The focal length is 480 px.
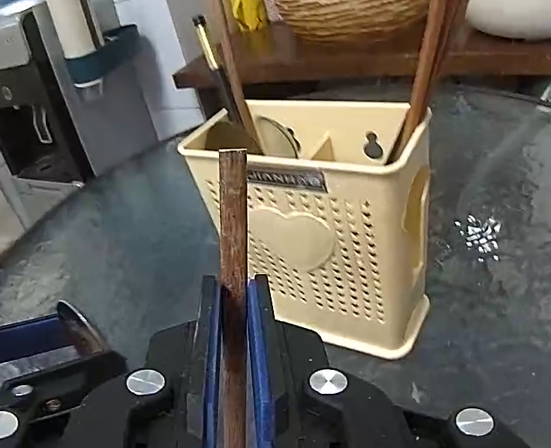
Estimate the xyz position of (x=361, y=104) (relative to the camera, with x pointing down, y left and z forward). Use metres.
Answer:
(-0.072, -0.054, 0.284)

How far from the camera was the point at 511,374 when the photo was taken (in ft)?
0.915

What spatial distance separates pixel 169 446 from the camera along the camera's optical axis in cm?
7.0

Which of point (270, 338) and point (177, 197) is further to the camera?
point (177, 197)

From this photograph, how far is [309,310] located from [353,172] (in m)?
0.135

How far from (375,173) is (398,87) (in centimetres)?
51.2

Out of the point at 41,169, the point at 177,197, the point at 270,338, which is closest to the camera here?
the point at 270,338

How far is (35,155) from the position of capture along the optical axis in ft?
3.609

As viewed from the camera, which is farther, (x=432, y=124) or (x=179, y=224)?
(x=432, y=124)

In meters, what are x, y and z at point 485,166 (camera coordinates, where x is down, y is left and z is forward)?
(-0.055, -0.223, 0.468)

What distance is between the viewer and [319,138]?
312 mm

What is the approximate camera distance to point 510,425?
0.825 ft

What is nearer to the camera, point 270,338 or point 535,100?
point 270,338

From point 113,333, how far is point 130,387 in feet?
1.131

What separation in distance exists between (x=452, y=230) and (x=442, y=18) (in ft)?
0.756

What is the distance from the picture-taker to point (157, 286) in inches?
17.19

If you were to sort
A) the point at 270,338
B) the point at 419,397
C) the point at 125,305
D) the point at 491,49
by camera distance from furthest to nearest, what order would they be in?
the point at 491,49 > the point at 125,305 > the point at 419,397 > the point at 270,338

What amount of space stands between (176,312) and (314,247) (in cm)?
17.6

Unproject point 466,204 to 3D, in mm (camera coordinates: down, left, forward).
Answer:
(-15, -181, 427)

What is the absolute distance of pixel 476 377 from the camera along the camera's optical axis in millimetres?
286

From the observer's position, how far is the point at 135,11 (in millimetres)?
1011

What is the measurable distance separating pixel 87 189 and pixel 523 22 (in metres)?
0.738

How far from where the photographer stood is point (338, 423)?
0.077m
